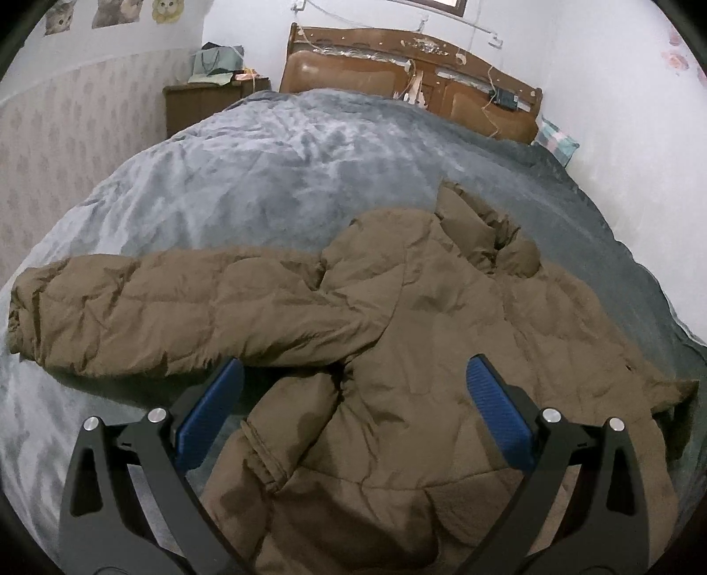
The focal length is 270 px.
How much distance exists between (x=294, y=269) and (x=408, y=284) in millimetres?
110

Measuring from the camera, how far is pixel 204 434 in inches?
2.68

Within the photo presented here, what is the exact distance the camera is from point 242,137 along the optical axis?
61.6cm

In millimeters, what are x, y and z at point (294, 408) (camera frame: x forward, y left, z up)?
(163, 39, -82)

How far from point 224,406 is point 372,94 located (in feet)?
5.718

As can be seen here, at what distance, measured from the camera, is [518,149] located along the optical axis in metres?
1.258

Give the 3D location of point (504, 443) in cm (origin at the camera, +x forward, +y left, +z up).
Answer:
(7.0, -5.1, -5.4)

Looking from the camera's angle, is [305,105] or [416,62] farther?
[416,62]

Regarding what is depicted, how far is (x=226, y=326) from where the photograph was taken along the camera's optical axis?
17.0cm

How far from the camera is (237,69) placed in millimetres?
1281

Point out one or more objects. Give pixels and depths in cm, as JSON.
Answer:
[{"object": "brown puffer jacket", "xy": [442, 331], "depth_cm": 23.3}, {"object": "cluttered nightstand", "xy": [199, 101], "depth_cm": 116.2}, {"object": "grey-blue plush blanket", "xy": [286, 168], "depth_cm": 50.8}, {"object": "checked pillow", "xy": [556, 139], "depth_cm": 115.4}, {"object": "wooden headboard", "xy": [376, 66], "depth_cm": 129.8}]

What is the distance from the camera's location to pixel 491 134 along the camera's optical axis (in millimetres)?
1402

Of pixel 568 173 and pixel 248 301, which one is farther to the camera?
pixel 568 173

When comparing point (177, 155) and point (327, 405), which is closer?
point (327, 405)

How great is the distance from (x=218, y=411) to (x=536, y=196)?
1111 millimetres

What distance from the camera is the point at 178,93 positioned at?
1104 millimetres

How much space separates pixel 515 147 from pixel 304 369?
1720mm

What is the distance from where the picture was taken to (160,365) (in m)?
0.143
